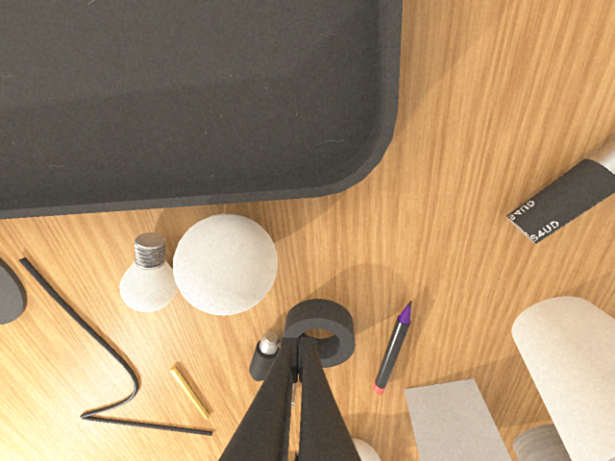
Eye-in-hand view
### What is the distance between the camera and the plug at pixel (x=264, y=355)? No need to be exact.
Depth: 22 cm.

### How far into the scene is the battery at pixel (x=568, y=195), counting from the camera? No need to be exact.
14 cm, roughly.

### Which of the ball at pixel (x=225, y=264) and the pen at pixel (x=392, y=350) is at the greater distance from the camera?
The pen is more distant.

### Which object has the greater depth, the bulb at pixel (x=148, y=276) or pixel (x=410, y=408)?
The more distant is pixel (x=410, y=408).

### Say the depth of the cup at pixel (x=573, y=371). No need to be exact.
About 16 cm from the camera.

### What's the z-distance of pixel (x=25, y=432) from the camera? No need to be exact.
35 cm.

